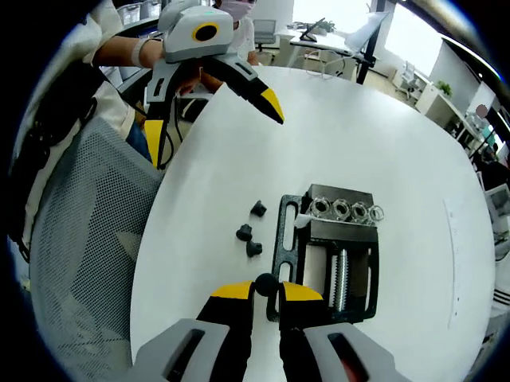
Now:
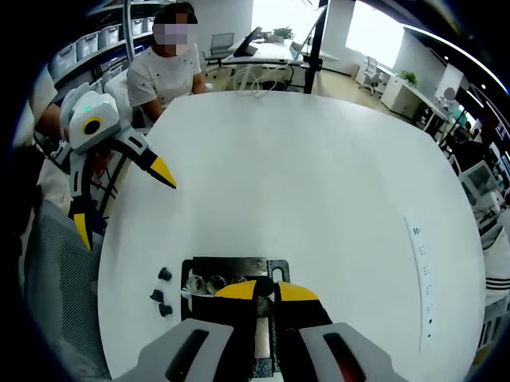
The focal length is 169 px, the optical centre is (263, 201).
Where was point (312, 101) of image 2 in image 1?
[369, 92]
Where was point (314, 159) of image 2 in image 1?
[380, 137]
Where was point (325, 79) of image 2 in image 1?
hidden
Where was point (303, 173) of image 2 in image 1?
[374, 145]
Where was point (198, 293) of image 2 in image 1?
[322, 215]
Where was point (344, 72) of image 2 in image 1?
[382, 73]
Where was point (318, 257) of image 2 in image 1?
[392, 210]
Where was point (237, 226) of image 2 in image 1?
[331, 173]
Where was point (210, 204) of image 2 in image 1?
[304, 152]
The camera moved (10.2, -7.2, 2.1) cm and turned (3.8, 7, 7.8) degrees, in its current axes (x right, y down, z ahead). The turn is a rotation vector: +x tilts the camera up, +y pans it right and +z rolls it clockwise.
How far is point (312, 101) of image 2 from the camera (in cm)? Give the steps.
In image 1: (369, 92)
Lens distortion: too large to triangulate
Depth ≈ 44.5 cm
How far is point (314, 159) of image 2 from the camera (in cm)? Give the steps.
In image 1: (380, 137)
Lens distortion: too large to triangulate
Depth ≈ 30.4 cm
